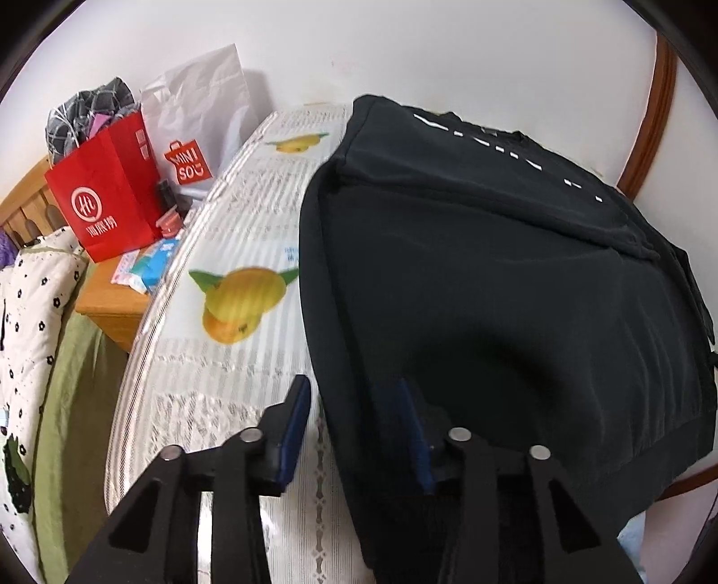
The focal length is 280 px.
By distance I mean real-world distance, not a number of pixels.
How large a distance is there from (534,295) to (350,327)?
0.432 feet

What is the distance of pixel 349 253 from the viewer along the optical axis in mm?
178

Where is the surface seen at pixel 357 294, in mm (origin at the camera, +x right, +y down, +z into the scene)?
(2, -9, 161)

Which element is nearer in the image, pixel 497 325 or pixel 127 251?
pixel 497 325

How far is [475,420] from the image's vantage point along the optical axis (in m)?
0.122

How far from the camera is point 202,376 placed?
13.2 cm

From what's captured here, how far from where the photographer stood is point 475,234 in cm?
19.7

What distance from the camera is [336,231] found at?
0.620 ft

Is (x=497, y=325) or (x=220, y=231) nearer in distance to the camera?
(x=497, y=325)

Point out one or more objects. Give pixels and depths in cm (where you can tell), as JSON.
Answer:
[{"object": "red paper bag", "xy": [108, 201]}, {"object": "fruit-print cloth", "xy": [234, 359], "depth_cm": 14.1}]

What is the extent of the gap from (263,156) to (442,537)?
378 millimetres

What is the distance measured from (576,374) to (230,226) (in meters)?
0.282

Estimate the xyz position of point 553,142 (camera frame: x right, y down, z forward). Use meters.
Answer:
(0.491, -0.415, 0.446)

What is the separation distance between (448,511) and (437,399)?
5.8cm

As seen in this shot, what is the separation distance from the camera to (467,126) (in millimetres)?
376

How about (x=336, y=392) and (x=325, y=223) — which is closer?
(x=336, y=392)

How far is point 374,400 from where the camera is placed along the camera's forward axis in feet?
0.417

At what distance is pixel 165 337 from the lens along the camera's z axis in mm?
144
